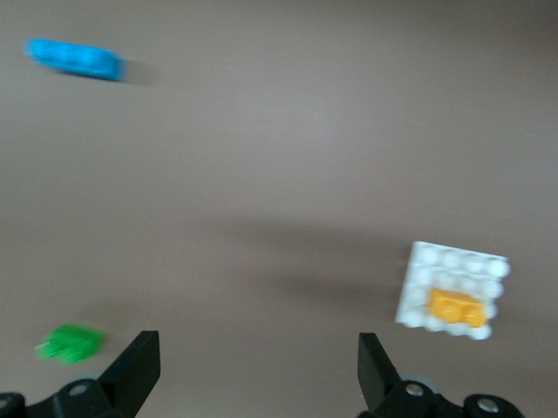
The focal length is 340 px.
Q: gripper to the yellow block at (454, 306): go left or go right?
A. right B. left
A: A
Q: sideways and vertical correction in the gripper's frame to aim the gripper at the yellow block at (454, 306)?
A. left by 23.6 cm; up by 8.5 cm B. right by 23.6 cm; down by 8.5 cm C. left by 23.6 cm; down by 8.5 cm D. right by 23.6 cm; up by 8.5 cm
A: B
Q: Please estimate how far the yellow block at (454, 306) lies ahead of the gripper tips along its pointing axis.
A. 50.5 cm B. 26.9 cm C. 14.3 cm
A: B
